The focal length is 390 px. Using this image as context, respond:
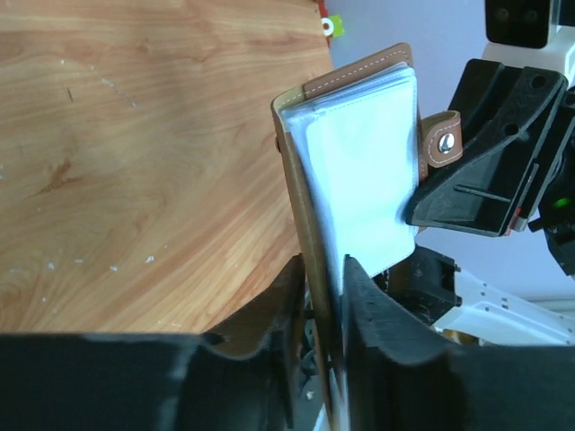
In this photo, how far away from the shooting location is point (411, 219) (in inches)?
7.40

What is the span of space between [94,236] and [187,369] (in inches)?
8.42

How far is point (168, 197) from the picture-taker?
0.275 meters

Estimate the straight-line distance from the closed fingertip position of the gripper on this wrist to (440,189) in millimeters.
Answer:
84

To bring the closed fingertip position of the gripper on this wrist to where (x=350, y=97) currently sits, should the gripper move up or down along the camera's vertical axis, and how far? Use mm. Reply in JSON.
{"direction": "up", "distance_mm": 64}

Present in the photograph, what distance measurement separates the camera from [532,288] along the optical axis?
690 mm

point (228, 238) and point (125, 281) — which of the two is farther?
point (228, 238)

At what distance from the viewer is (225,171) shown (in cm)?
33.8

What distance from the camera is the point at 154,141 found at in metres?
0.270

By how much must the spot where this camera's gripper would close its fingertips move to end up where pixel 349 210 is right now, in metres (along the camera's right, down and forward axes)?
(0.013, -0.021, 0.019)

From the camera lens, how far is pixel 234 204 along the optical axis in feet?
1.123

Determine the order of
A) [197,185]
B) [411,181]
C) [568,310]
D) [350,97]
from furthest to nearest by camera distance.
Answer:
[568,310]
[197,185]
[411,181]
[350,97]

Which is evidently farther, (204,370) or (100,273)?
(100,273)

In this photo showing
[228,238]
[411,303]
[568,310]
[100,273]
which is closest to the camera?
[100,273]

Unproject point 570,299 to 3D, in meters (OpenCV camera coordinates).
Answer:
(0.528, 0.157, 0.666)

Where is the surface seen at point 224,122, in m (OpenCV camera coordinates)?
(-0.053, -0.080, 0.343)

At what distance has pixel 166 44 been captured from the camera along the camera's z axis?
0.955 ft

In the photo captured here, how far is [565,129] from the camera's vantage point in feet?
0.697

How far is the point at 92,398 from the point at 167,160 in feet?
0.859

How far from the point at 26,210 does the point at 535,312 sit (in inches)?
19.54

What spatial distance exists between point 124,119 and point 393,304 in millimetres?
216

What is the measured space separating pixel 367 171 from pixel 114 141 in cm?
16.0

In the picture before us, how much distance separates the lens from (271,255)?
0.385 m

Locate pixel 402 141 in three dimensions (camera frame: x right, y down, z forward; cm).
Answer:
(5.2, -3.3, 16.9)

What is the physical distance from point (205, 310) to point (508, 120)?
0.239 metres

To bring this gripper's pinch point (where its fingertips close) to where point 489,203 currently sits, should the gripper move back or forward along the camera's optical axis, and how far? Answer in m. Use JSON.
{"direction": "forward", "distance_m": 0.076}

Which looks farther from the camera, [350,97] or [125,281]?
[125,281]
